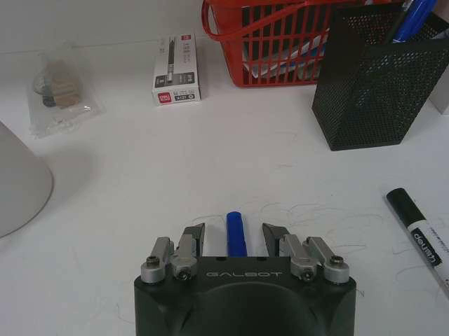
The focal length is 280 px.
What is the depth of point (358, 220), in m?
0.230
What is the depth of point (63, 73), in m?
0.400
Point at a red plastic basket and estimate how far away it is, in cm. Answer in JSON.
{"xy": [270, 43], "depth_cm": 30.0}
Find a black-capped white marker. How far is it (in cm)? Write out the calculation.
Position in the image: (419, 235)
Endpoints: (416, 246), (437, 233)
Size in pixels = sqrt((437 - 416)^2 + (246 - 233)^2) = 25 px
True size: about 1.8 cm
Distance = focal length * true size / size in pixels = 280 * 1.8 / 25 = 20.2 cm
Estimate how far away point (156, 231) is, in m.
0.239
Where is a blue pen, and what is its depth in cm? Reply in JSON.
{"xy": [235, 232], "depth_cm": 21.3}
